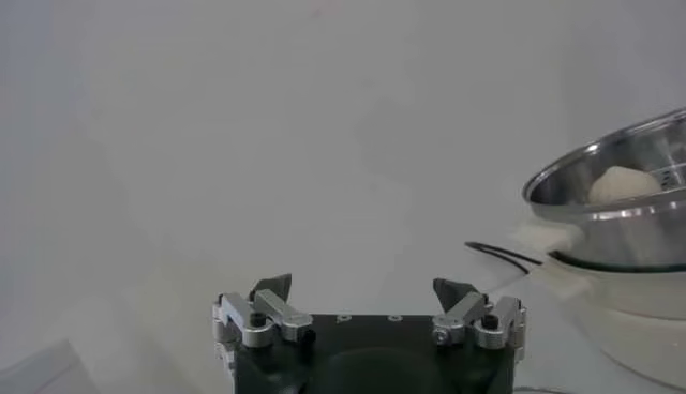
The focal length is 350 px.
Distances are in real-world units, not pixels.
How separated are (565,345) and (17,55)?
1.00 m

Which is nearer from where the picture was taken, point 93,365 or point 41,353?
point 41,353

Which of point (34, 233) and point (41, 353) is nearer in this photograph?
point (41, 353)

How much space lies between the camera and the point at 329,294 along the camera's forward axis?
2.208 ft

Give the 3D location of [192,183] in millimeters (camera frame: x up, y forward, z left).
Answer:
(27, 637, 276)

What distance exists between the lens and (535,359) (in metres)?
0.49

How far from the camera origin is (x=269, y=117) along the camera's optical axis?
0.64 metres

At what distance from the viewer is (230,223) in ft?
2.12

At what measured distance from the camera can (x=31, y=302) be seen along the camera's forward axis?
24.98 inches

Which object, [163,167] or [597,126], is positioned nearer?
[163,167]

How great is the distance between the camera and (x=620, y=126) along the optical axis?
2.265ft

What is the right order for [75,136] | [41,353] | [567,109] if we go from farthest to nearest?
[567,109], [75,136], [41,353]

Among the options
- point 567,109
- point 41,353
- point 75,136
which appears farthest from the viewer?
point 567,109

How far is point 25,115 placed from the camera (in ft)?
2.02

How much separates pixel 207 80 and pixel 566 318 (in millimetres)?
714

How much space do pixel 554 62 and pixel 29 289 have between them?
106.2cm

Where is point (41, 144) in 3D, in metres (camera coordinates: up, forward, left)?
(0.096, 0.617, 0.537)

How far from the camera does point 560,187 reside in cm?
50.9

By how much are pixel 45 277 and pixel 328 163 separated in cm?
55.4

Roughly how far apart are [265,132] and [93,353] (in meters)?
0.52

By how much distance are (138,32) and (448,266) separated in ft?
2.35

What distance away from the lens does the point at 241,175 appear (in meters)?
0.64

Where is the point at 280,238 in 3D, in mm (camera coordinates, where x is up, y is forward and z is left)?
(-74, 656, 120)
